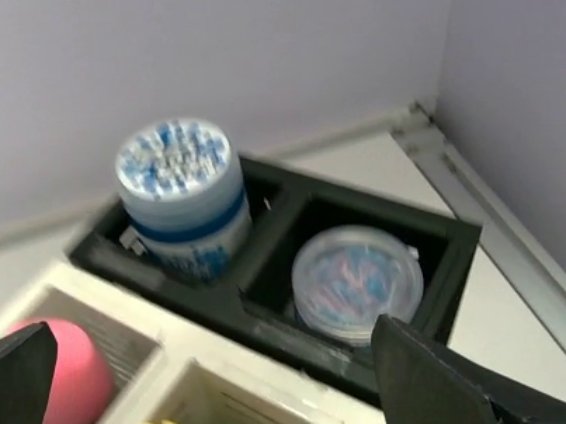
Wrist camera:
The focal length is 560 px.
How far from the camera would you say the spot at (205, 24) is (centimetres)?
45.1 cm

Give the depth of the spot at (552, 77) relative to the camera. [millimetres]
419 mm

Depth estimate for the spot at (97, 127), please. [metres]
0.472 m

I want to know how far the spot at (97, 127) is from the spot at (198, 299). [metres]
0.266 m

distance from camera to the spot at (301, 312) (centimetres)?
25.8 cm

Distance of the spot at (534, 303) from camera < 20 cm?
Nope

